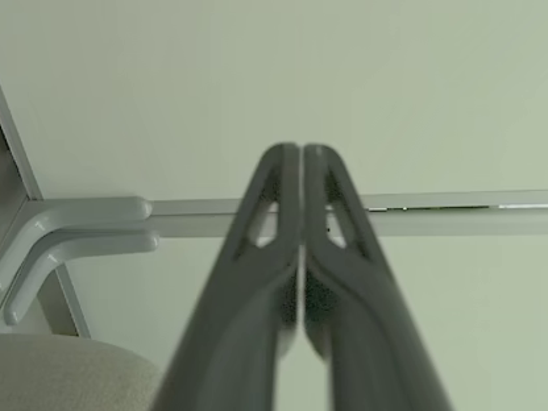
Query: Depth estimate for pixel (499, 370), please. Answer in millimetres.
Result: 1158
Query: is pixel (301, 61) behind pixel (523, 289) depth-wise
(yes/no)
Result: no
Query: Checking: how far is pixel (542, 79) from my camera right now? Answer in millimetres.
Result: 777
Query: What's the distance from my viewpoint to pixel (414, 5)? Answer in millimetres.
Result: 722
Query: Length of the straight line joining pixel (301, 61) and pixel (542, 79)? Answer in millimetres.
Result: 298
Query: Check whether the distance from the camera to pixel (204, 58) exceeds 1000mm. (yes/no)
Result: no
